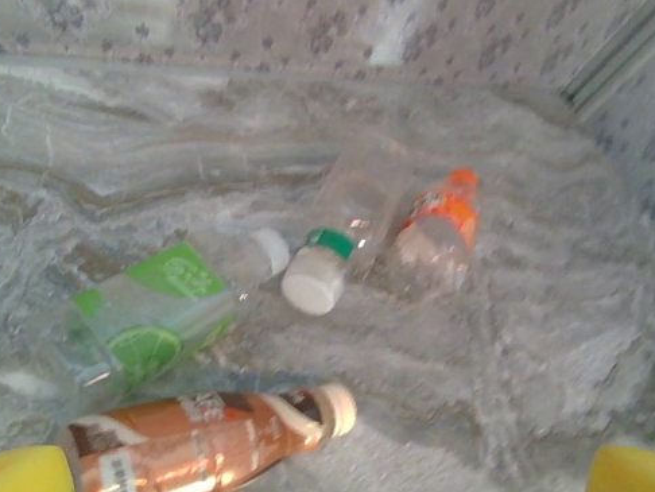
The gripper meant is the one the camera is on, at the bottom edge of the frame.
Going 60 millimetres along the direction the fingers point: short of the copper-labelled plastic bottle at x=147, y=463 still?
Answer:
Yes.
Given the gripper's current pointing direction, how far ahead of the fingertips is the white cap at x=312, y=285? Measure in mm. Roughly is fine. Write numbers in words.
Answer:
Two hundred forty-three millimetres.
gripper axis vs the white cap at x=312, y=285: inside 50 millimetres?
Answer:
No.
